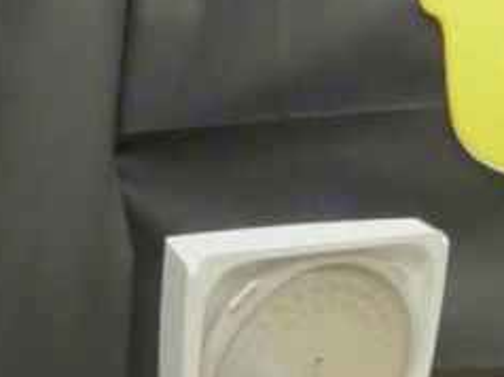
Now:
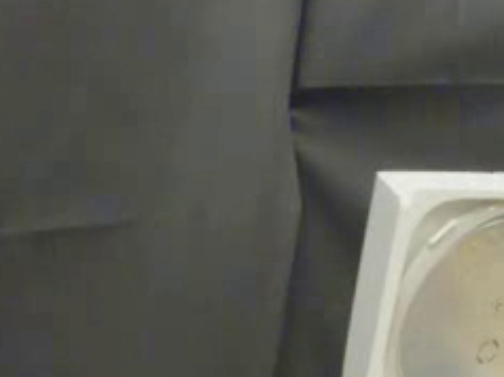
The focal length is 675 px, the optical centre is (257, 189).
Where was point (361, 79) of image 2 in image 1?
[185, 121]
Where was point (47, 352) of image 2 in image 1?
out of view
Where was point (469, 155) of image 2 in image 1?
[300, 192]
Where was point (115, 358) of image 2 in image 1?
out of view
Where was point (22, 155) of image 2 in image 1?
out of view
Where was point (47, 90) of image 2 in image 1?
out of view
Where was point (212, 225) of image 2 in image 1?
[41, 282]
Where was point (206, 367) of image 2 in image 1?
out of view
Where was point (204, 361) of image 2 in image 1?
out of view
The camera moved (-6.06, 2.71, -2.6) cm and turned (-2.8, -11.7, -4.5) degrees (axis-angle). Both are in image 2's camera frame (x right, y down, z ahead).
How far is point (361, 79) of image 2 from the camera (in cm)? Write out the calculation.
Same point in image 1: (185, 121)
Lens distortion: too large to triangulate
Depth ≈ 113.5 cm
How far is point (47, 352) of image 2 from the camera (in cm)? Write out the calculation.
Same point in image 1: out of view, so can't triangulate
Depth ≈ 77.6 cm
